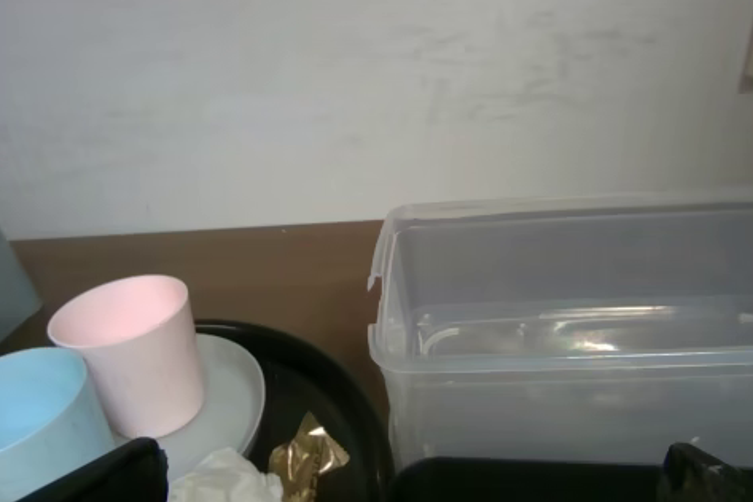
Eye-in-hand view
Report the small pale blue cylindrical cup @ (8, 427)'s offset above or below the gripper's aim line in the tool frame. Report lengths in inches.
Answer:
down: 4.4 inches
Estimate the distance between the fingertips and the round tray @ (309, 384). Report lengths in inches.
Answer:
10.8 inches
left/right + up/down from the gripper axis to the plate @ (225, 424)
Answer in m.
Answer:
left: 0.119 metres, down: 0.152 metres
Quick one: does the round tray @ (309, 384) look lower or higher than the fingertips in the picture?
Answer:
higher
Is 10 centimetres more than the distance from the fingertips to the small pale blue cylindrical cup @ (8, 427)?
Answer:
no
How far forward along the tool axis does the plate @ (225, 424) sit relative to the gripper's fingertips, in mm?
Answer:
188 millimetres
